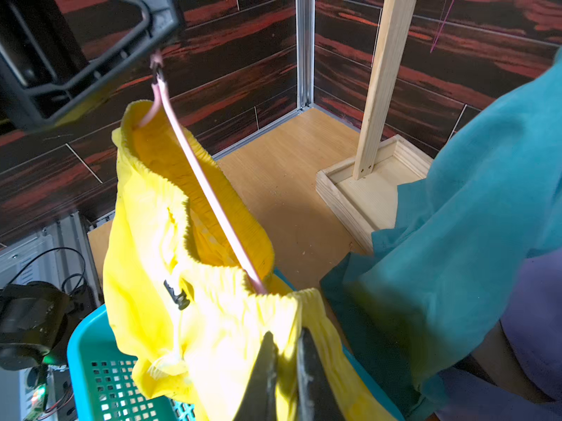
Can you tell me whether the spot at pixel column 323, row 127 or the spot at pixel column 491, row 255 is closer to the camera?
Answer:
The spot at pixel column 491, row 255
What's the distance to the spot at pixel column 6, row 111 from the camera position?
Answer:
10.5 cm
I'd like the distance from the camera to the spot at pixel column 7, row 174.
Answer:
46.7 cm
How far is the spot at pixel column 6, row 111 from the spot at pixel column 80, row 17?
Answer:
46.5 cm
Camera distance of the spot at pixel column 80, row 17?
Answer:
40.7 cm
